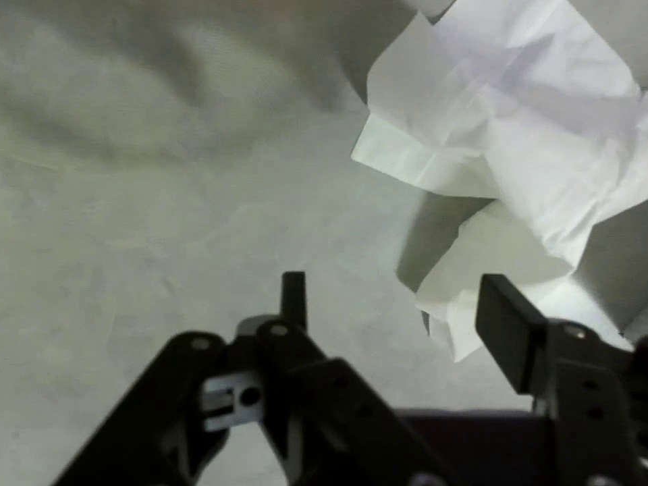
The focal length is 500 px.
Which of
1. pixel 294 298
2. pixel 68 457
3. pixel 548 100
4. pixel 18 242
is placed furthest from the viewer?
pixel 68 457

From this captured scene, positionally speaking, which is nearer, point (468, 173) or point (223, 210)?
point (468, 173)

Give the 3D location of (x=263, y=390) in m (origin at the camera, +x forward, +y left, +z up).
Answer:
(0.117, 0.014, -0.035)

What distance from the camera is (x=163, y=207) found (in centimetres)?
29.7

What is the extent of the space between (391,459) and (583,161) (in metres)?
0.192

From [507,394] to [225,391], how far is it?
26.4cm

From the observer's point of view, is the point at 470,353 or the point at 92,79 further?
the point at 470,353

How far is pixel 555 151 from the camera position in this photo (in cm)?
22.0

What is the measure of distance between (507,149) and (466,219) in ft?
0.226

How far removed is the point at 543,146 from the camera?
220mm

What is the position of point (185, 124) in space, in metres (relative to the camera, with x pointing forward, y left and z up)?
(0.277, 0.078, 0.067)

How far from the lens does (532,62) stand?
24.8cm

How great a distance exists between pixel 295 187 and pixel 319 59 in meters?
0.071

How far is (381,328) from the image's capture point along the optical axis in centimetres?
31.3

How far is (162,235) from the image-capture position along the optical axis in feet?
0.997

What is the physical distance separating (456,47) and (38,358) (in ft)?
1.110

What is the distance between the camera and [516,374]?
0.141 meters

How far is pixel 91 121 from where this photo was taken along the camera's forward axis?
28.1cm

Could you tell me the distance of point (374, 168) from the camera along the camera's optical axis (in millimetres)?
277

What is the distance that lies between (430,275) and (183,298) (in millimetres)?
158

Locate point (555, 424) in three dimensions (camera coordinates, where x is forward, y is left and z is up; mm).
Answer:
(87, -40, -32)

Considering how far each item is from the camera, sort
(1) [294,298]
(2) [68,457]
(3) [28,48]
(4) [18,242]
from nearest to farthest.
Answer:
(1) [294,298] < (3) [28,48] < (4) [18,242] < (2) [68,457]

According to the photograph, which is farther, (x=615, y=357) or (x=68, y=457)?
(x=68, y=457)
